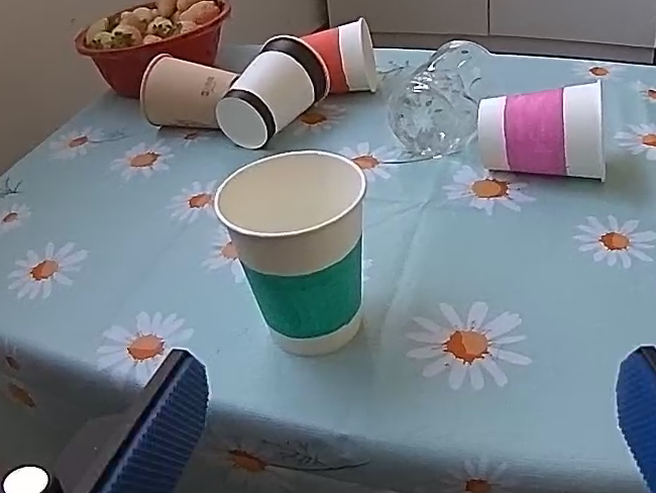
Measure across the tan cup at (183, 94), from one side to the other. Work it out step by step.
Actual size ≈ 6.2 cm
Opposite edges: (175, 127), (192, 61)
Size in the image = √((192 - 175)² + (127 - 61)²) = 68 px
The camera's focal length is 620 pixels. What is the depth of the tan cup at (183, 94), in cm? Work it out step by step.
Distance from the camera = focal length × actual size / size in the image = 620 × 6.2 / 68 = 56.5 cm
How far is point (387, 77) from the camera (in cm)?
63.8
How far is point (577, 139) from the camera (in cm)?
41.8
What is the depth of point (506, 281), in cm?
36.9
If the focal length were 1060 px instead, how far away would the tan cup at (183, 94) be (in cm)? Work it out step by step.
Distance from the camera = focal length × actual size / size in the image = 1060 × 6.2 / 68 = 96.6 cm
